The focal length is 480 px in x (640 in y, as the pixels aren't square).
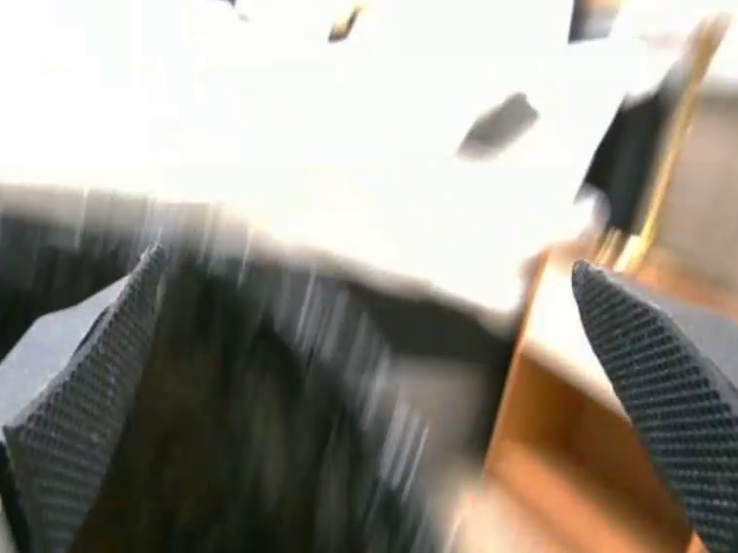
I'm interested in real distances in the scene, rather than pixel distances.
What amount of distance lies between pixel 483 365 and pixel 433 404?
13.1cm

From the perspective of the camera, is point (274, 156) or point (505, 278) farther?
point (505, 278)

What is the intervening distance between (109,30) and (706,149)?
110.6 cm

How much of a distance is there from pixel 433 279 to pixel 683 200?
1.901ft

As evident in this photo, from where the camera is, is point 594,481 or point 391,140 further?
point 594,481

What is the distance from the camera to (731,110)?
984mm

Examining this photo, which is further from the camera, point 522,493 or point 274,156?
point 522,493

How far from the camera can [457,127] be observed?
2.815ft

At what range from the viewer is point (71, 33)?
0.534m

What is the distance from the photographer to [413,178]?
0.801 metres

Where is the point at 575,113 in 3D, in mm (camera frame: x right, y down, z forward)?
(450, -267, 1067)

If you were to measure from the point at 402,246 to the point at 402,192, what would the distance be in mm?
79

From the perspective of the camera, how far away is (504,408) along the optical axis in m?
1.013

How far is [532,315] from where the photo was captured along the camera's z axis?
976 mm

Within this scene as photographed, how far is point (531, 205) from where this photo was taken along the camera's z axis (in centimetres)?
103.6

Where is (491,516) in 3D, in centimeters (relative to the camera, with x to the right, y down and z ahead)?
(25.5, 37.6, 100.2)

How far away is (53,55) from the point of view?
1.701 feet

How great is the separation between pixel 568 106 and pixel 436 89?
1.317 feet

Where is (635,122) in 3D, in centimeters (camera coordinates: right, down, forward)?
(59.4, -25.9, 109.9)

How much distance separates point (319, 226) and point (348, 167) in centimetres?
8.1

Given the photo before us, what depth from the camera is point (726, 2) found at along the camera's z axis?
0.806 metres
